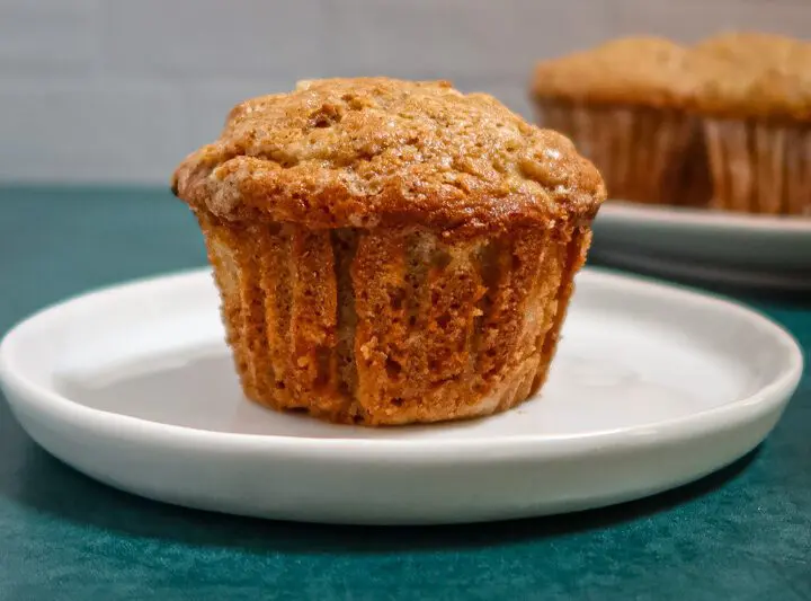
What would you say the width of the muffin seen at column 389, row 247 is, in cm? 7 cm
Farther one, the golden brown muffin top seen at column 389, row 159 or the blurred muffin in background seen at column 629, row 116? the blurred muffin in background
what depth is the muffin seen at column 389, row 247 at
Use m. 0.27 m
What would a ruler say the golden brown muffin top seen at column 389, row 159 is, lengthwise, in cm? 7 cm
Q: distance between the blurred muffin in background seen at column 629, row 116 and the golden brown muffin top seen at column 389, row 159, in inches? 10 in
